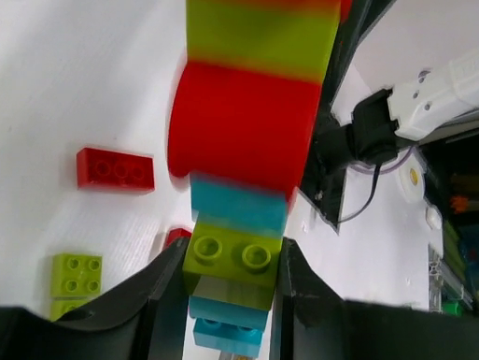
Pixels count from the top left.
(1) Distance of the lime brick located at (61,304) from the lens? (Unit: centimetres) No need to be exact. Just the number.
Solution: 26
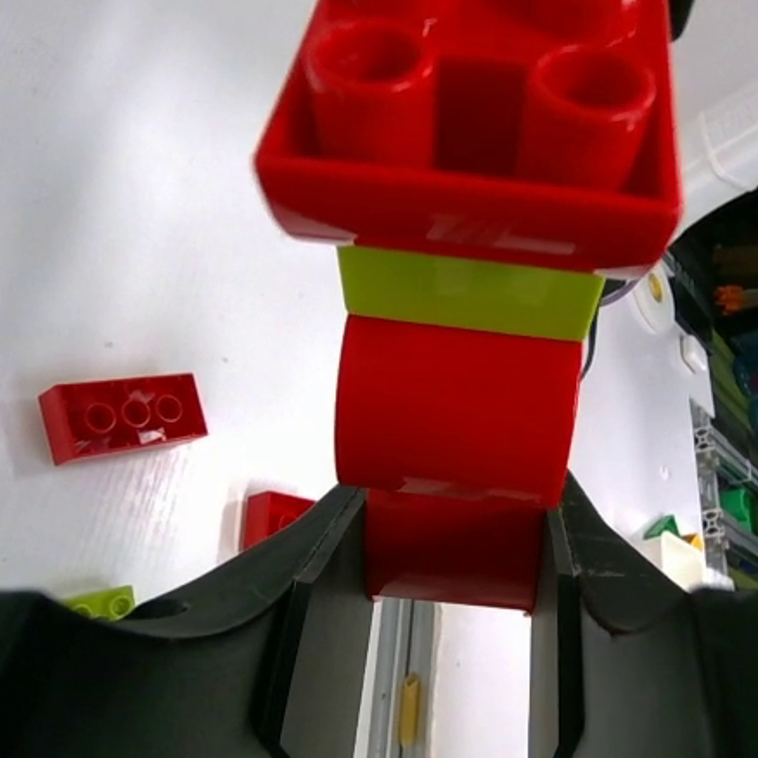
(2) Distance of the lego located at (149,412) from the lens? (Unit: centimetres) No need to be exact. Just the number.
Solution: 31
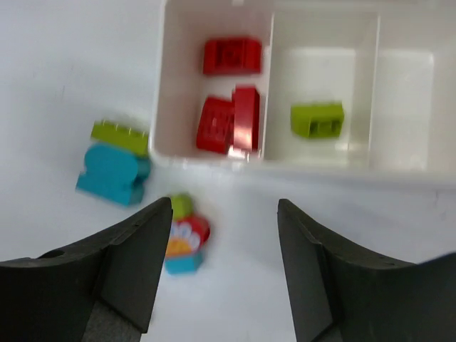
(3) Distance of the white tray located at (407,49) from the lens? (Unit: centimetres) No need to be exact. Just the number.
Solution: 28
